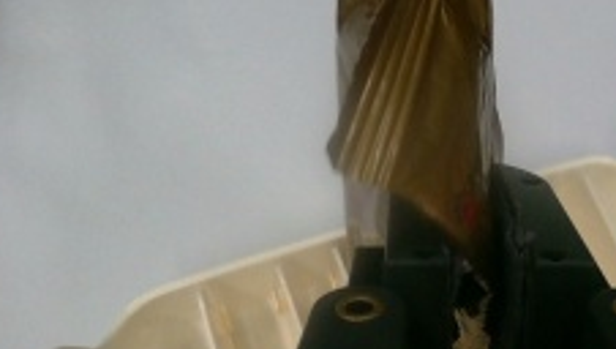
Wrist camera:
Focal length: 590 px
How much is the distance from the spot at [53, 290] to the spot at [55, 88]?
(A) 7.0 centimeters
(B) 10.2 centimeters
B
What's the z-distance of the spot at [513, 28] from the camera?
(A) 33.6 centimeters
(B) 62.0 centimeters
A
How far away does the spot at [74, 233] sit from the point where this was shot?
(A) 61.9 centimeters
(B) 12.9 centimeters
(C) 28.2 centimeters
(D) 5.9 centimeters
C
